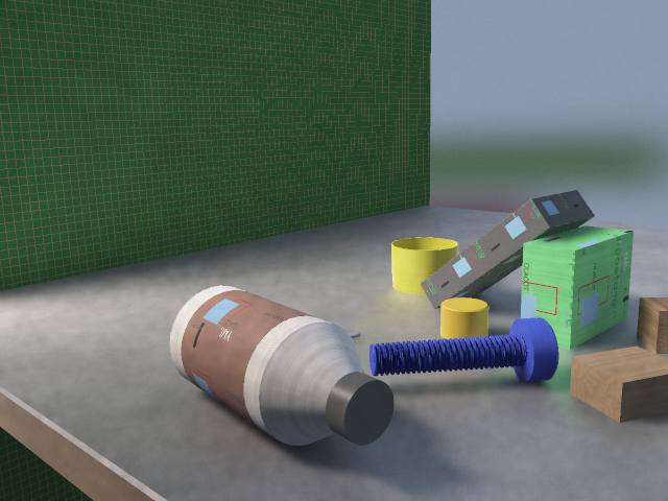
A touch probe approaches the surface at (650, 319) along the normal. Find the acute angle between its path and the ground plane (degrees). Approx. 0 deg
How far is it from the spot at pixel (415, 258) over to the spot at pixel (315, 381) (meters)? Approx. 0.303 m
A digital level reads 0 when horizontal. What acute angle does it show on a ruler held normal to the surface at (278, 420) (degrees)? Approx. 15 deg
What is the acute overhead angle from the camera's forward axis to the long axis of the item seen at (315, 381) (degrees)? Approx. 39 deg
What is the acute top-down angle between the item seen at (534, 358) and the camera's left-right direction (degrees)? Approx. 7 deg
